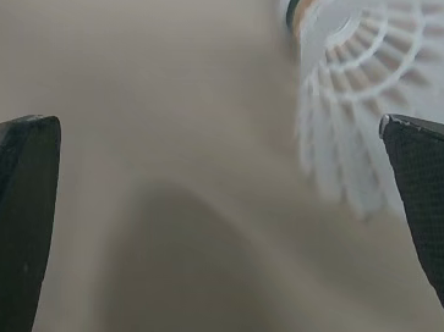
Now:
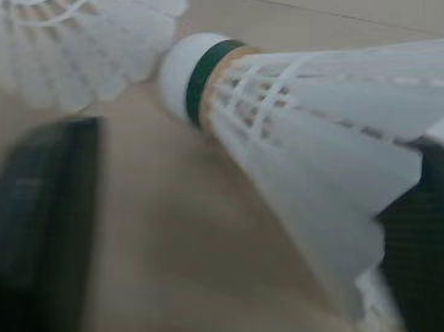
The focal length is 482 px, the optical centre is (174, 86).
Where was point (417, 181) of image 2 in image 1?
on the gripper
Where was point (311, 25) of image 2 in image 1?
out of view
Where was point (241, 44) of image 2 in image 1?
out of view
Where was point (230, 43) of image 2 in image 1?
out of view
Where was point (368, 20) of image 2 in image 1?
out of view
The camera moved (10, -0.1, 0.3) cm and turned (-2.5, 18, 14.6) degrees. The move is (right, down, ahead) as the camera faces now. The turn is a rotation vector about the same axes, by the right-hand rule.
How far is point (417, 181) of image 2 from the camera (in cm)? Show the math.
In image 1: it moves with the camera, so can't triangulate
Depth by eye ≈ 6.8 cm
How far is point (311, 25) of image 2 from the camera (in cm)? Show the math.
In image 1: out of view, so can't triangulate
Depth by eye ≈ 18.0 cm
